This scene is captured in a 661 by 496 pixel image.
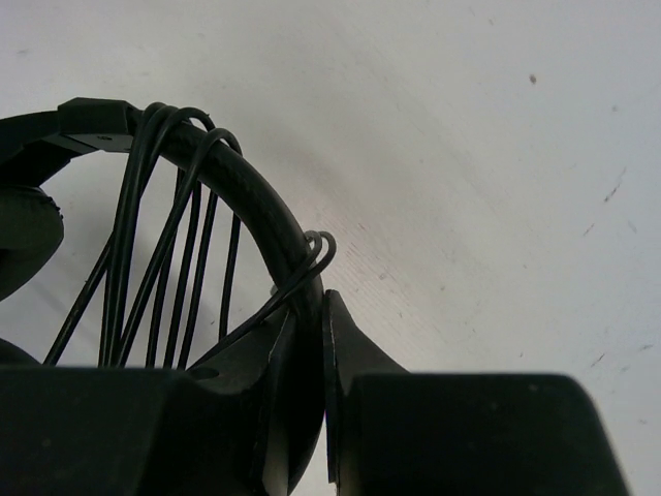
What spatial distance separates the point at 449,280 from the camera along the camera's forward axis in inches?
12.06

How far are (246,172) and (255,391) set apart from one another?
75 millimetres

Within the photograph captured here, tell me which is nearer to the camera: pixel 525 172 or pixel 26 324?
pixel 26 324

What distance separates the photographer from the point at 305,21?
29.7 cm

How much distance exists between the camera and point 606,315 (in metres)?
0.320

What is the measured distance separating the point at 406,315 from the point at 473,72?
0.635 feet

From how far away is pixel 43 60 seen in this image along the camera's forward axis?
27.7 centimetres

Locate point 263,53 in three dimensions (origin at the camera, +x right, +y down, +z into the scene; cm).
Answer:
(-4.9, -14.7, 29.3)

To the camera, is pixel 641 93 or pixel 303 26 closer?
pixel 303 26

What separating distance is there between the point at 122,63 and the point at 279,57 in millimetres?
111

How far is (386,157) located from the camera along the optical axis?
0.991 ft

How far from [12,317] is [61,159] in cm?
18.4

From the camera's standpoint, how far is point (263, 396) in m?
0.067

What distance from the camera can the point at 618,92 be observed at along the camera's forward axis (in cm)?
32.3

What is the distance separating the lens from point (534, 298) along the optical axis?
31.4 centimetres

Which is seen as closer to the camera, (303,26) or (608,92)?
(303,26)

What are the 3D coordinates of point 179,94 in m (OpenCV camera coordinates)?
(-0.108, -0.114, 0.287)
